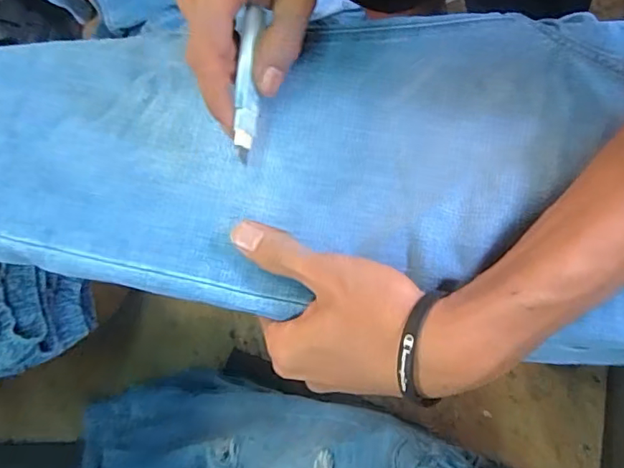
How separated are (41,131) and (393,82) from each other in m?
0.23

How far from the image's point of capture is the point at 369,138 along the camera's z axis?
323 millimetres

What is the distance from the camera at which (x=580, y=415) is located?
983mm

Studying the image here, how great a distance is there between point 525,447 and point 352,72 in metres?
0.92

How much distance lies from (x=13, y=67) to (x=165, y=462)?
0.79 m

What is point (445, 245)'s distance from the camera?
287 millimetres

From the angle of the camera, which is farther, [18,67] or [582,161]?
[18,67]

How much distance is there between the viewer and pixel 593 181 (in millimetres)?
254

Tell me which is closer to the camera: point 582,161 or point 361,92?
point 582,161

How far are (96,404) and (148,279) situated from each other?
0.98m

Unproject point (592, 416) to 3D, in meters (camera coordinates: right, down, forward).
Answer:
(0.553, 0.355, 0.975)

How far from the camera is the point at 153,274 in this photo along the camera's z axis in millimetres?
319

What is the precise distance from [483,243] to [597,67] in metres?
0.15

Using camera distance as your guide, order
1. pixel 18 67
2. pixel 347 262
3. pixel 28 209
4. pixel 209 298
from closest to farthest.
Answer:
pixel 347 262
pixel 209 298
pixel 28 209
pixel 18 67

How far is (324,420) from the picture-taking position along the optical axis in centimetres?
85.2

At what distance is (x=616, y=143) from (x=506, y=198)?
67 millimetres

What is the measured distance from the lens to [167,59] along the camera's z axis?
0.37 metres

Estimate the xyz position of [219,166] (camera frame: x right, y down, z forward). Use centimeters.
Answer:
(-5.4, -4.3, 33.3)

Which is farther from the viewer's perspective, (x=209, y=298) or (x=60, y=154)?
(x=60, y=154)

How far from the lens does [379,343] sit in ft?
0.83

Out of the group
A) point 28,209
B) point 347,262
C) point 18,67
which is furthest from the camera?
point 18,67

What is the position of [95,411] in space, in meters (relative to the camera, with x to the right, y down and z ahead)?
(-0.419, 0.347, 1.165)

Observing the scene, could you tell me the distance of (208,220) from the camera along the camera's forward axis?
1.065ft
